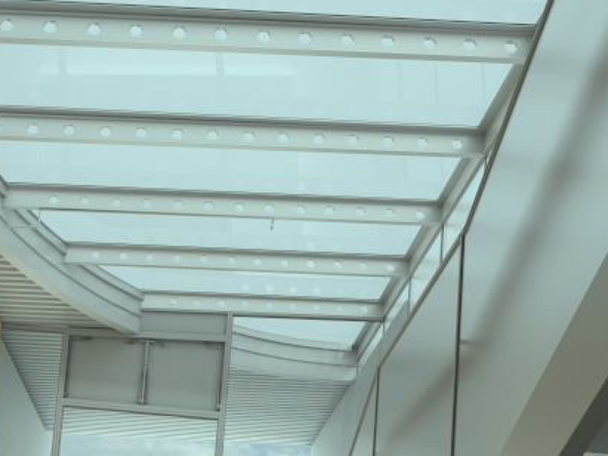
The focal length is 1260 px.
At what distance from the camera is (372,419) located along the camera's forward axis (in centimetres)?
534

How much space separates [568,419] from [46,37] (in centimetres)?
737

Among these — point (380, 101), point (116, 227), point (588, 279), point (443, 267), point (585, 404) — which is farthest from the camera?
point (116, 227)

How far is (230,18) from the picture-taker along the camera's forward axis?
9535 mm

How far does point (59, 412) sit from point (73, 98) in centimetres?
557

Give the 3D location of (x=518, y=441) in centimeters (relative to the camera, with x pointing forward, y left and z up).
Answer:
(288, -50, -49)

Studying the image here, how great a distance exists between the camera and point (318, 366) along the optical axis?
51.7ft

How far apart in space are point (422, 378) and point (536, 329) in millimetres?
1388

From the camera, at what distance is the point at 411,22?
9.62 meters

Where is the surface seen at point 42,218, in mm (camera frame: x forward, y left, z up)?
(13420, 2729, 77)

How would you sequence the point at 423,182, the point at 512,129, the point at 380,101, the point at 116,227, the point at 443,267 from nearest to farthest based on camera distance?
the point at 512,129 → the point at 443,267 → the point at 380,101 → the point at 423,182 → the point at 116,227

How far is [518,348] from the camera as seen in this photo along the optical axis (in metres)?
3.08

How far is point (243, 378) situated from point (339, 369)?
3.98ft

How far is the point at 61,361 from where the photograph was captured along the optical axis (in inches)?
606

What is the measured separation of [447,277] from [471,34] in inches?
232

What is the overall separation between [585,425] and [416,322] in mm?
2088

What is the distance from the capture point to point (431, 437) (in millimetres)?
4007

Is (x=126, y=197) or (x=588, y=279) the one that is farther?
(x=126, y=197)

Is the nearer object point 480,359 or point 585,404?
point 585,404

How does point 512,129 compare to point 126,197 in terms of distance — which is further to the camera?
point 126,197

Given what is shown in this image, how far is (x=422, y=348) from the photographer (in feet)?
14.3

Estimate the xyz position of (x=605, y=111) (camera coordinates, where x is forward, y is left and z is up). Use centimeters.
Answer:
(266, -60, 22)

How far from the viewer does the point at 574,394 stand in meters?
2.52
